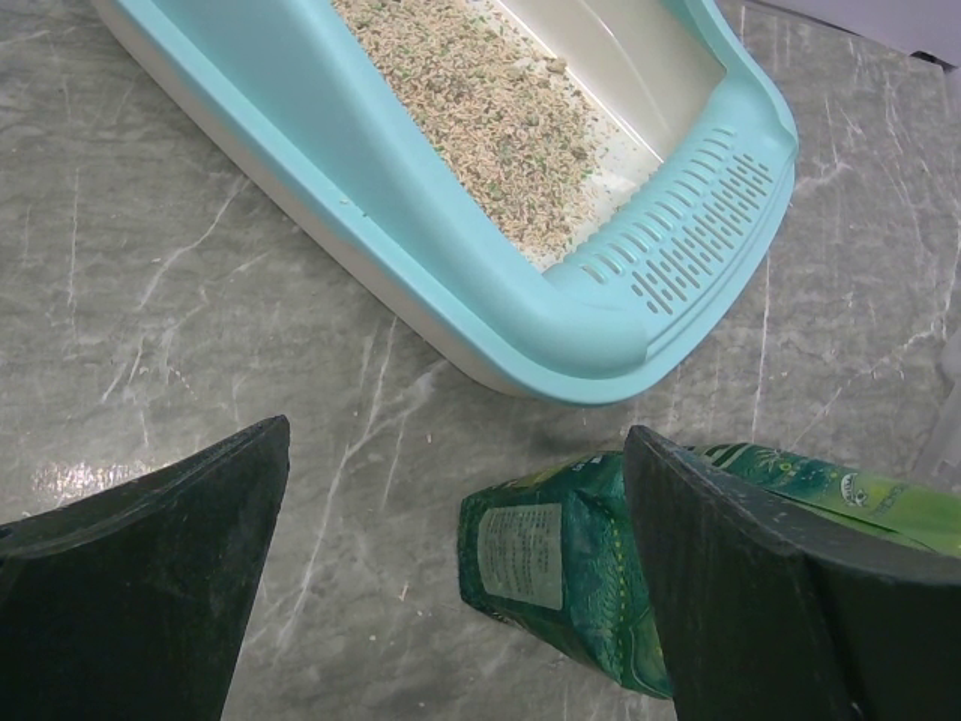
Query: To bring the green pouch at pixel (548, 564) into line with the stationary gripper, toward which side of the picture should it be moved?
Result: left
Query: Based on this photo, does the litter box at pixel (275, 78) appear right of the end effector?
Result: No
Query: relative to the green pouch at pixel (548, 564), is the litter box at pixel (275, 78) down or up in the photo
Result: up
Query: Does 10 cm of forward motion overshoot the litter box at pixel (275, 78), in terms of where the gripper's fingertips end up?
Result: No
